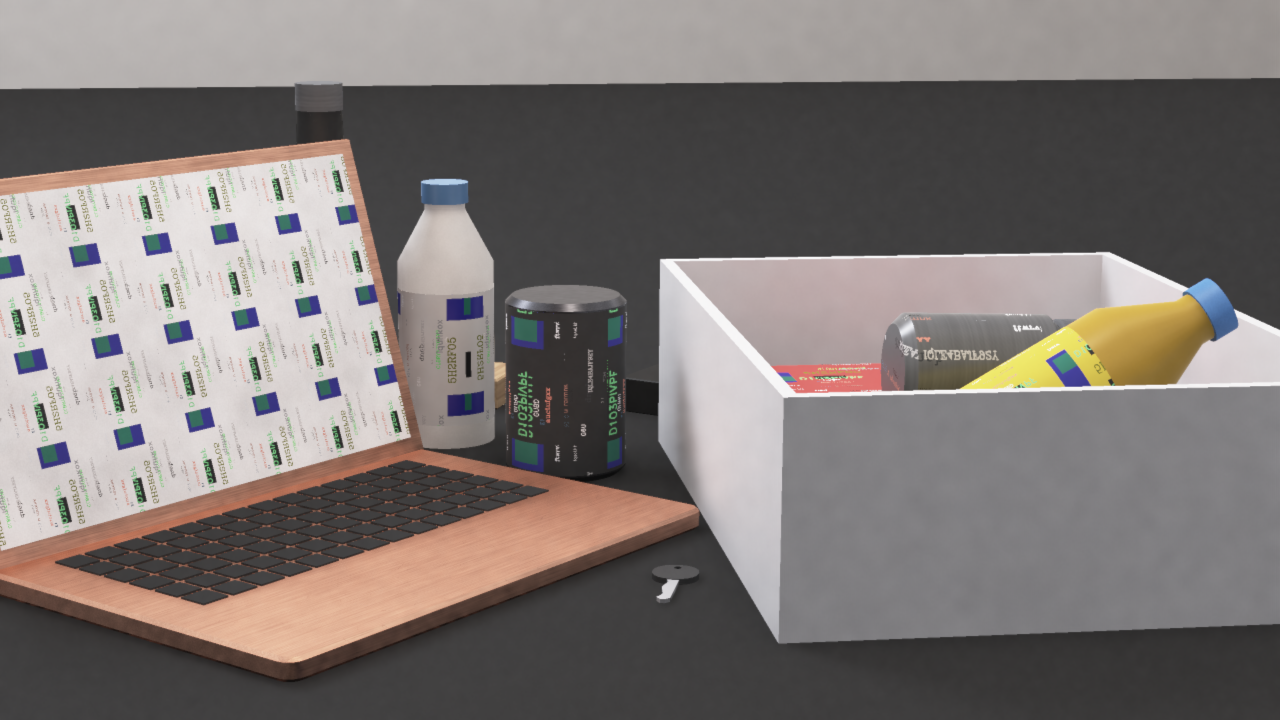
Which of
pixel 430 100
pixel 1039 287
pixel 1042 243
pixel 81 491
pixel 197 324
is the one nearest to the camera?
pixel 81 491

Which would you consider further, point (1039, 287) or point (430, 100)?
point (430, 100)

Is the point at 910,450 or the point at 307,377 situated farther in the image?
the point at 307,377

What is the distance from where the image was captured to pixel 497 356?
5.517 ft

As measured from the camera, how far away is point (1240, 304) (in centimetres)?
192.3

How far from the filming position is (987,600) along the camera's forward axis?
1.044 meters

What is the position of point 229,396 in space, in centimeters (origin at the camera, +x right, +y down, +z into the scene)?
(-23.3, 2.1, 123.4)

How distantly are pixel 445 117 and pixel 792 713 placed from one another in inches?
105.28

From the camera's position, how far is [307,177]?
1.310m

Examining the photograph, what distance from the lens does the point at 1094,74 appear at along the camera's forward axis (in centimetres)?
439.3

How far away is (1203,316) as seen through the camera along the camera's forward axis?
1101 millimetres

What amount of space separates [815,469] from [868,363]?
0.412 meters

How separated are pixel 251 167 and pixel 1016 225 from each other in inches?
50.50

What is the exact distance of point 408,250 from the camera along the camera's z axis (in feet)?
4.553

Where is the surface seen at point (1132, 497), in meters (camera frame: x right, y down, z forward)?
(0.236, 0.066, 1.043)

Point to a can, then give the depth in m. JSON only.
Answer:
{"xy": [566, 381], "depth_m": 1.300}

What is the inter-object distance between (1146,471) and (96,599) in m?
0.510

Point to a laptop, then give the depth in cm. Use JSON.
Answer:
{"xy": [248, 425], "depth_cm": 124.2}

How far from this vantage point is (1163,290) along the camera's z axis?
1.324 m
